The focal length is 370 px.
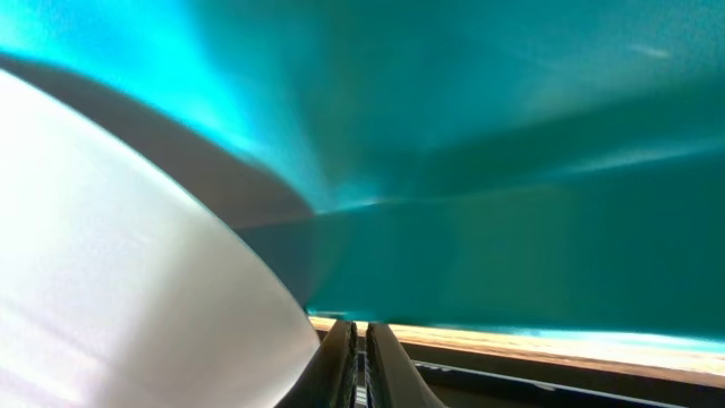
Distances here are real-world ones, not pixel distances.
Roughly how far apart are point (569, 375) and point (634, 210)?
2.38 inches

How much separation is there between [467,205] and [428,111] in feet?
0.088

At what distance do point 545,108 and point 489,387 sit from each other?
96 mm

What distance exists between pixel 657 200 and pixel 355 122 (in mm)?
67

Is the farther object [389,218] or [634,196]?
[389,218]

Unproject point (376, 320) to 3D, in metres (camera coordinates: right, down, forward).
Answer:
(0.005, 0.035, 0.109)

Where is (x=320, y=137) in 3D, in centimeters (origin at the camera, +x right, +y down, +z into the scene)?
(-1.0, -1.7, 9.5)

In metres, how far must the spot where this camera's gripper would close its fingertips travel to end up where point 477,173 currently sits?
0.051

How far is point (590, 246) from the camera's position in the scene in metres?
0.083

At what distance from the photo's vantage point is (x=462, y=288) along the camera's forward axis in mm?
98

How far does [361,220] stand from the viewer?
0.353 feet

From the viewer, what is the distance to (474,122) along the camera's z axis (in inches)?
3.25

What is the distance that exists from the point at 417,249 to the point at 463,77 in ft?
0.154

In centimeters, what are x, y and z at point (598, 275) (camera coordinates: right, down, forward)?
(5.5, 1.7, 8.4)

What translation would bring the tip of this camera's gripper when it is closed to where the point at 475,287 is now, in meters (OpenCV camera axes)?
(0.031, -0.012, 0.002)

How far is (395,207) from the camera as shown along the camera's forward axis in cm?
10.3

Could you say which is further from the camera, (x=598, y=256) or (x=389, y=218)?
(x=389, y=218)

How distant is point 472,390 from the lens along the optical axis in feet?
0.421

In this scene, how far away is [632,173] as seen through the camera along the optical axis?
7.7cm

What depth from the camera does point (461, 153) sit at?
0.291 ft

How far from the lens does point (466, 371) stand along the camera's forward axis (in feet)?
0.419

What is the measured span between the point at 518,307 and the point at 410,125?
5.4 centimetres
